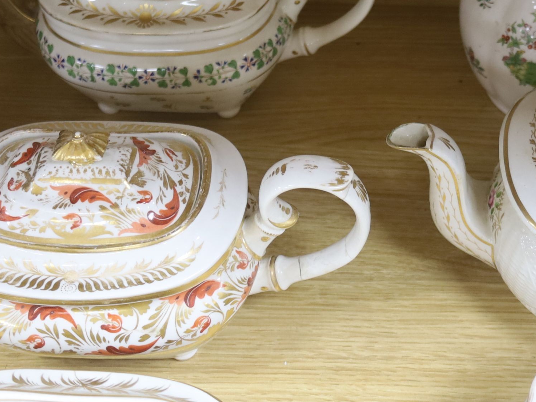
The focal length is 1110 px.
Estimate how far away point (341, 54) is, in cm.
77.7
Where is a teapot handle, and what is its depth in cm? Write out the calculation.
Position in the image: (287, 216)
Opposite edges: (255, 292), (341, 161)
Size in pixels = √((341 − 255)² + (292 − 161)²) = 157 px
Physical size ≈ 8.0 cm
Distance from the camera = focal length × physical size / size in pixels = 1110 × 8.0 / 157 = 56.6 cm
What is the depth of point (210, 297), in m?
0.56
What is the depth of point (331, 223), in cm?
66.0
